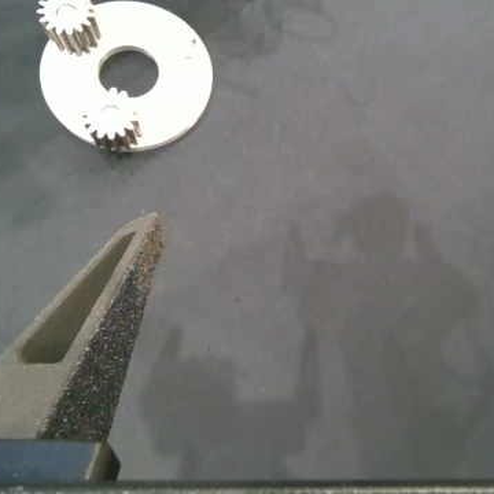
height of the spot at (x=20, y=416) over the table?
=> 11.0 inches
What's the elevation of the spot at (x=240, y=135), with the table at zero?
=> 0.0 inches
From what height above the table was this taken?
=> 14.1 inches
